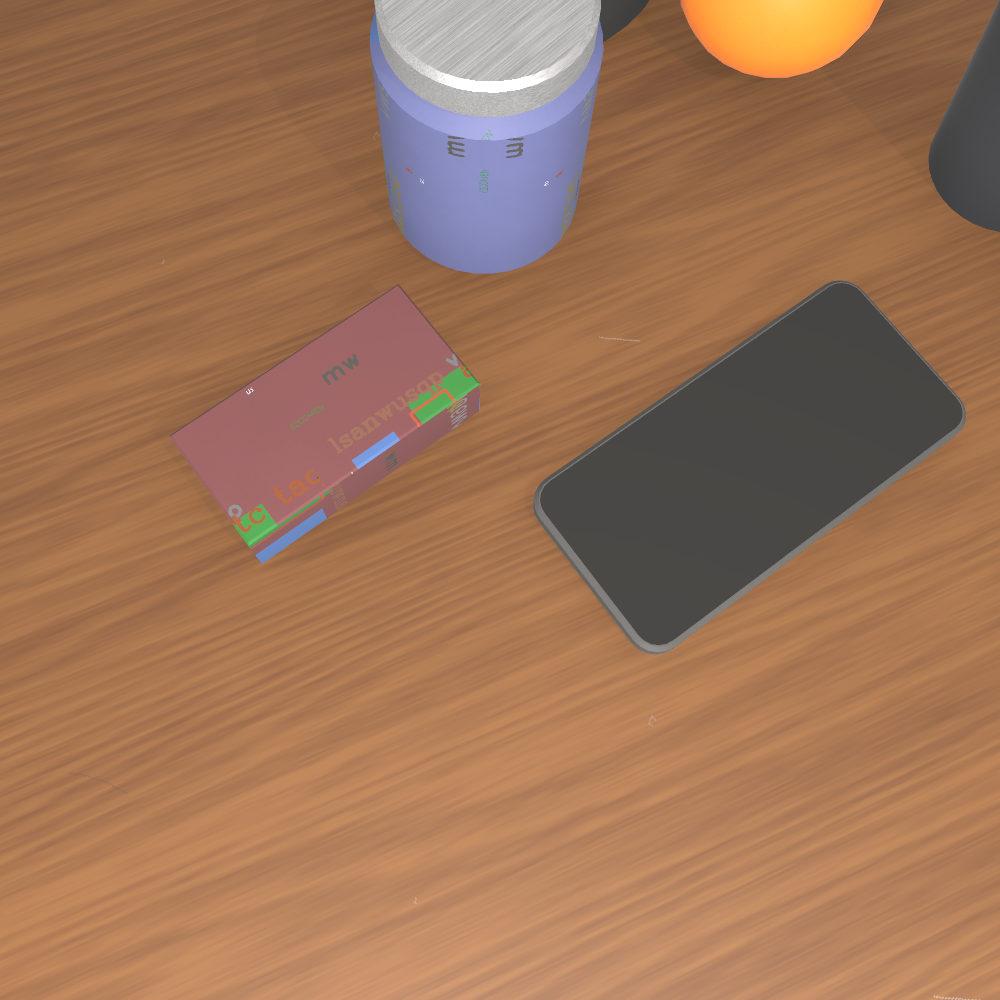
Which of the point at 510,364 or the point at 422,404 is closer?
the point at 422,404

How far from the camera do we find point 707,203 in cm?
41.5

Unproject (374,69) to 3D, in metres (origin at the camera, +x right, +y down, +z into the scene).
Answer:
(-0.038, -0.129, 0.327)

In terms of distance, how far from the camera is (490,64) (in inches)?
11.96

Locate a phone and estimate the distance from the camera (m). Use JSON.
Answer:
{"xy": [746, 465], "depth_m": 0.376}

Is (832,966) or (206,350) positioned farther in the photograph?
(206,350)

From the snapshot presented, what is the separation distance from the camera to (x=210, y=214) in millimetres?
407

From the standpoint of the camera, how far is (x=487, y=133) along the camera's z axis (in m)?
0.319

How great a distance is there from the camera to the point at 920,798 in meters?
0.353

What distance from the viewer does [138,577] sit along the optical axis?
0.367 meters

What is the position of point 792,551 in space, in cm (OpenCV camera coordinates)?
(9.8, 1.7, 36.7)

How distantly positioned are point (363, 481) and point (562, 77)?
0.142 m

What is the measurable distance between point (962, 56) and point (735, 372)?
175mm

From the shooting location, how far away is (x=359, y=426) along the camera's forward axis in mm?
357

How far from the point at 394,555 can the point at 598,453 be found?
78mm

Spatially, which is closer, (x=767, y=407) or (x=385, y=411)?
(x=385, y=411)

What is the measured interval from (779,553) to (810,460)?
1.41 inches

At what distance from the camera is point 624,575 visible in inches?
14.30
